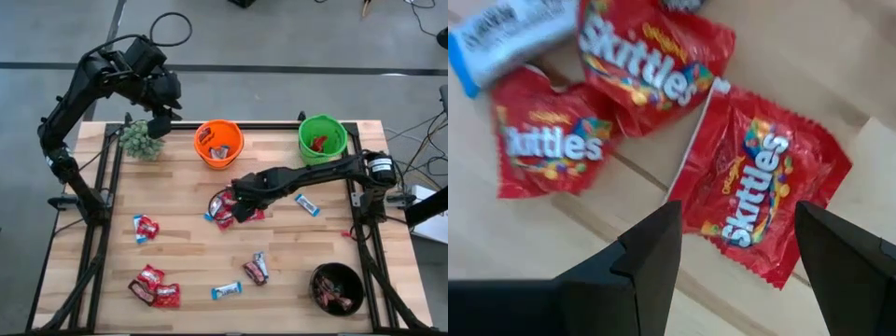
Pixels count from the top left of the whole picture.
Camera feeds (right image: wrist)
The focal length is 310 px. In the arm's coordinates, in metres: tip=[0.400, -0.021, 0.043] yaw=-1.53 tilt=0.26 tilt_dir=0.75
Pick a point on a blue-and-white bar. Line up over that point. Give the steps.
Blue-and-white bar: pixel (508, 33)
Going straight down, the gripper lands at: (753, 193)
Gap right in the picture ≈ -0.110 m
Gap up in the picture ≈ 0.073 m
Picture right, in the arm's axes = (cos(yaw), sin(yaw)) = (cos(-1.53), sin(-1.53)) = (0.041, -0.999)
Picture up, in the arm's axes = (-sin(yaw), cos(yaw)) = (0.999, 0.041)
Move = gap right · picture right + gap up · picture up = -0.110 · (0.041, -0.999) + 0.073 · (0.999, 0.041) = (0.068, 0.113) m
New position = tip + move = (0.400, -0.021) + (0.068, 0.113) = (0.468, 0.092) m
Distance to move = √(0.068² + 0.113²) = 0.132 m
Lined up before moving (within 0.02 m)? 0.132 ≥ 0.02, so no
